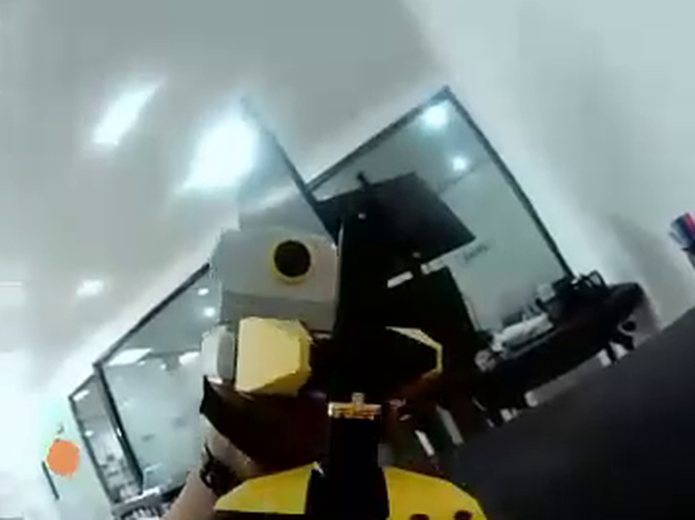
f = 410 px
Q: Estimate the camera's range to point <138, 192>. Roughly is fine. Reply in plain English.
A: Close to 245 centimetres.
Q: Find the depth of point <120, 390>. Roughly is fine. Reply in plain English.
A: Roughly 371 centimetres.
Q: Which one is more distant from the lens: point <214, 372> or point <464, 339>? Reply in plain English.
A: That would be point <464, 339>.
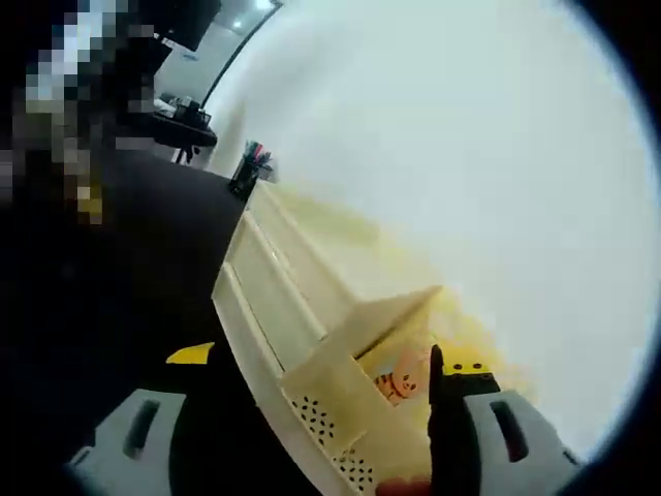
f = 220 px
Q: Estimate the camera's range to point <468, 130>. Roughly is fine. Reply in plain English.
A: Close to 26 centimetres.
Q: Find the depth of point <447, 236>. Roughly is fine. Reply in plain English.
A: Roughly 29 centimetres.
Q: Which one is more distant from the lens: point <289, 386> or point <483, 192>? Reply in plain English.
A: That would be point <483, 192>.
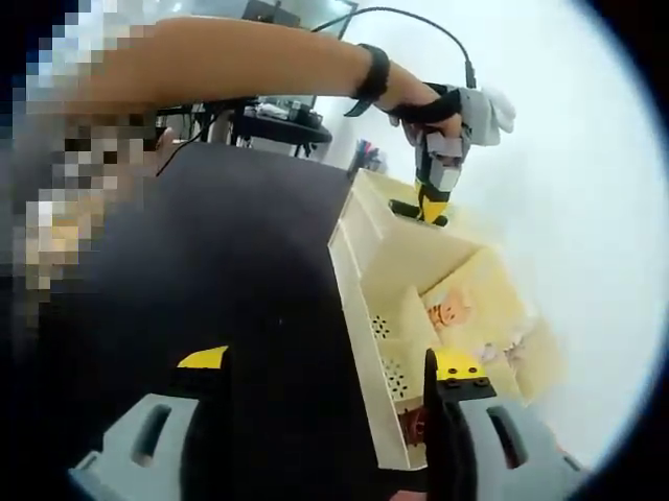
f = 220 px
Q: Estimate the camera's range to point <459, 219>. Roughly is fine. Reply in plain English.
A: Close to 35 centimetres.
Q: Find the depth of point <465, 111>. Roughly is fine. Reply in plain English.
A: Roughly 16 centimetres.
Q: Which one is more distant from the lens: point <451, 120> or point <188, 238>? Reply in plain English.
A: That would be point <188, 238>.
